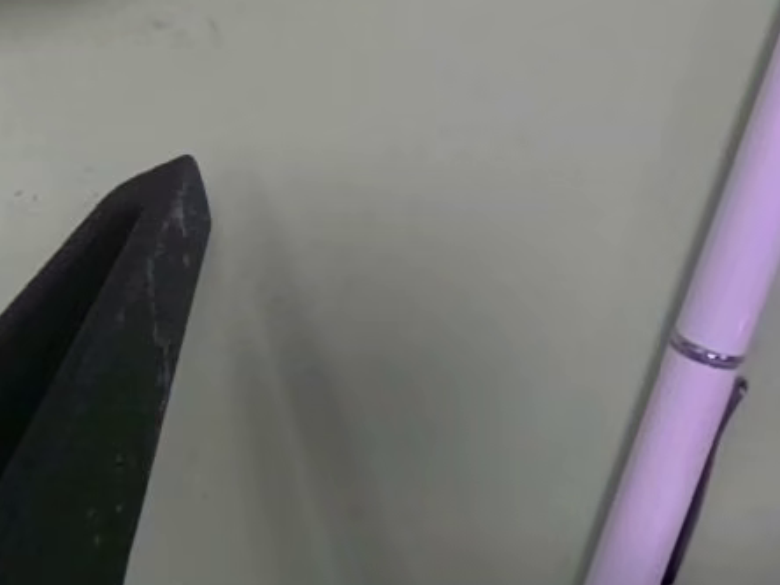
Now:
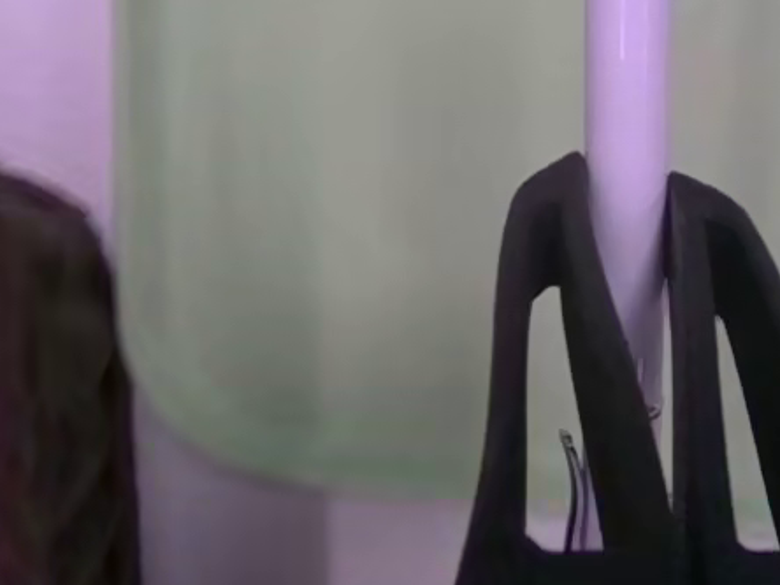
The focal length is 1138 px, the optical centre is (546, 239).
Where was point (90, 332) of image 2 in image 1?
out of view
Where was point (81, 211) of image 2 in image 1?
out of view
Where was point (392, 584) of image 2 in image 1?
out of view
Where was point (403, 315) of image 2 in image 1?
out of view
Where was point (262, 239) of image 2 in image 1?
out of view
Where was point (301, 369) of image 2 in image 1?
out of view
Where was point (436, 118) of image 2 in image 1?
out of view
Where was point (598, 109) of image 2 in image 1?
moved
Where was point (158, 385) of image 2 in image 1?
out of view
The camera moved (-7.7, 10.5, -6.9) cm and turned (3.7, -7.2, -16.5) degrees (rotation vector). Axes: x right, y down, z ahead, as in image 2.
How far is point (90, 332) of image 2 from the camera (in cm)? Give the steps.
Match in image 1: out of view, so can't triangulate
Estimated depth ≈ 23.4 cm
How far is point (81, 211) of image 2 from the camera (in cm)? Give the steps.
Match in image 1: out of view, so can't triangulate
Estimated depth ≈ 25.4 cm
